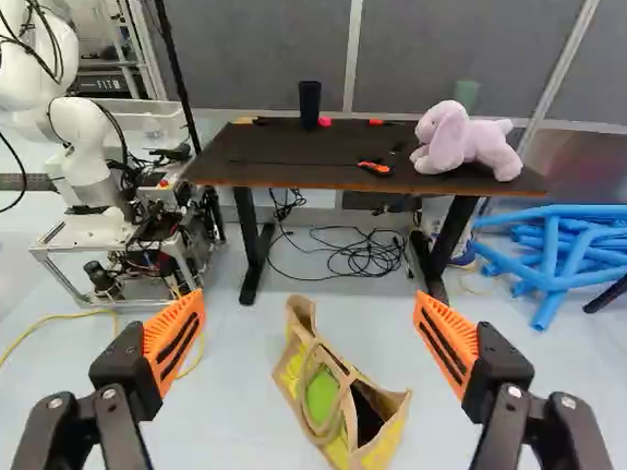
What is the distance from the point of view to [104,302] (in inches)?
42.12

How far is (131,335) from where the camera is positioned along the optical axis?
130 millimetres

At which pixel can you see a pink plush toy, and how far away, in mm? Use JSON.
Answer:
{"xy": [463, 142], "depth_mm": 740}

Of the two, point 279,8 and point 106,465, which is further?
point 279,8

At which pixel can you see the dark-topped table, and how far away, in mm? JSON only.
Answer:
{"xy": [268, 170], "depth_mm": 807}

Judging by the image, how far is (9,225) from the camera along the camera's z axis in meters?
1.607

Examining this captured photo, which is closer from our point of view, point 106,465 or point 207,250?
point 106,465

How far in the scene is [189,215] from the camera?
101.2 cm

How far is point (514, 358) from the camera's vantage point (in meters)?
0.119

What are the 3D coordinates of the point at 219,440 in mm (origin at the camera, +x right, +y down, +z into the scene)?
(-295, 645, 788)

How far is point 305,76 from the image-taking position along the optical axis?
1137 mm

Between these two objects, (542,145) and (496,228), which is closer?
(542,145)

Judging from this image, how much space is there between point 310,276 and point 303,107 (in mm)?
766

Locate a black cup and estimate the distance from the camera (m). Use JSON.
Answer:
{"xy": [310, 103], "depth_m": 1.041}

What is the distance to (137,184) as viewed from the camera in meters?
0.951

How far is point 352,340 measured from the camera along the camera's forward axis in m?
1.056

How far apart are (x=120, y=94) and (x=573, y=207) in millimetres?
4229

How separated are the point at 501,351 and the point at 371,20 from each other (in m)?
1.243

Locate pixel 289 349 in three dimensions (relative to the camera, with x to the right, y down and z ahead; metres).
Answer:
(-0.084, 0.397, 0.890)

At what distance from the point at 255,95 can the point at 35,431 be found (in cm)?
131.3
